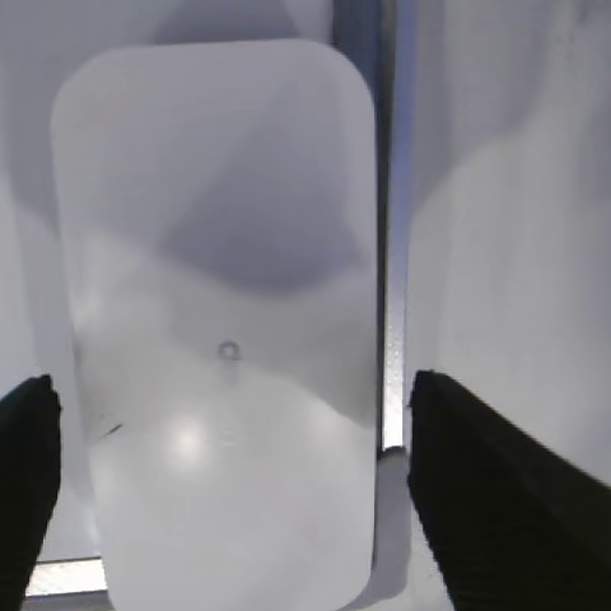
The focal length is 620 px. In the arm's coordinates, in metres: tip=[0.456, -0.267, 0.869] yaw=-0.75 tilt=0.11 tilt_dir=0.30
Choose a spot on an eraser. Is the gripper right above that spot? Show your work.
Eraser: pixel (218, 293)
Going straight down, the gripper lands at: (230, 388)
Gap right in the picture ≈ -0.003 m
Gap up in the picture ≈ 0.021 m
Picture right, in the arm's axes = (cos(yaw), sin(yaw)) = (cos(-0.75), sin(-0.75)) = (0.732, -0.682)
Picture up, in the arm's axes = (-sin(yaw), cos(yaw)) = (0.682, 0.732)
Move = gap right · picture right + gap up · picture up = -0.003 · (0.732, -0.682) + 0.021 · (0.682, 0.732) = (0.012, 0.017) m
New position = tip + move = (0.456, -0.267) + (0.012, 0.017) = (0.468, -0.250) m
Length of the move = √(0.012² + 0.017²) = 0.021 m
Lined up (within 0.02 m)? 0.021 ≥ 0.02, so no
